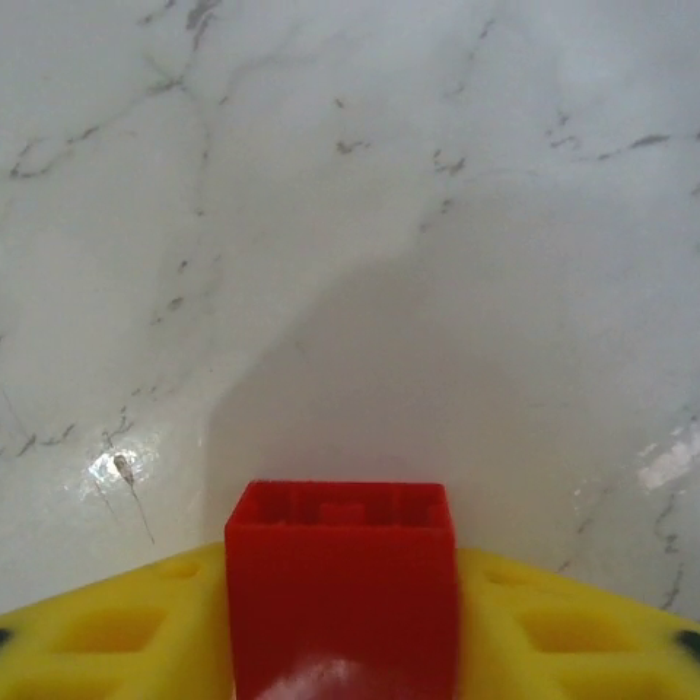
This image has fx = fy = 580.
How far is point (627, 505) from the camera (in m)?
0.09
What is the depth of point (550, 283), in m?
0.08
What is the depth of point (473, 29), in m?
0.08
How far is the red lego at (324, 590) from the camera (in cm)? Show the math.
Physical span ≈ 3.1 cm
Edges: (228, 590), (458, 590)
Span in pixels = 458 − 228 = 230 px
Distance = focal length × physical span / span in pixels = 580 × 3.1 / 230 = 7.8 cm
